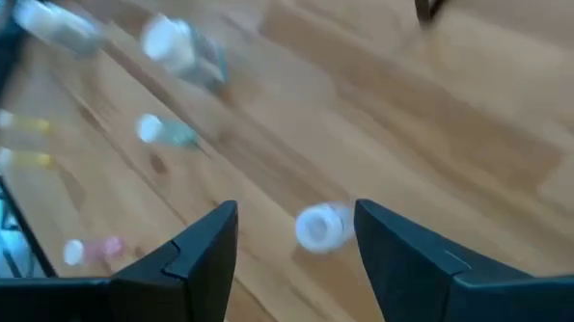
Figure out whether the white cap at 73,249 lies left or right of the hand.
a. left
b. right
a. left
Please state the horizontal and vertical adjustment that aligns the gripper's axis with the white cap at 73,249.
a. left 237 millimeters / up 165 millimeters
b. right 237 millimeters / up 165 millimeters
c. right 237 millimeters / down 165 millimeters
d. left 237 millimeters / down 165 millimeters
d. left 237 millimeters / down 165 millimeters
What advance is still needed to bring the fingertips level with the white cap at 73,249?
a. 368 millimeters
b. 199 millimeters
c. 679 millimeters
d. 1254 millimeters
b. 199 millimeters
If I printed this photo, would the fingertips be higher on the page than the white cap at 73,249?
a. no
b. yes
b. yes
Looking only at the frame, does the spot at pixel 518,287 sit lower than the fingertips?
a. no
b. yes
b. yes
